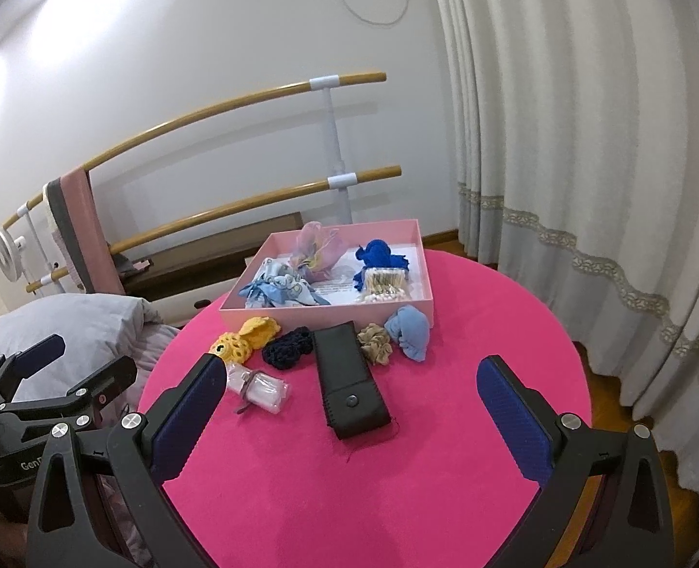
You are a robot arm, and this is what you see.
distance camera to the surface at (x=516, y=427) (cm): 7.6
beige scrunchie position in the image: (x=376, y=344)
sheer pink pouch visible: yes
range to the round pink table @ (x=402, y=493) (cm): 20.8
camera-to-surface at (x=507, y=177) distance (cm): 119.2
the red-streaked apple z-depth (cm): red-streaked apple not found
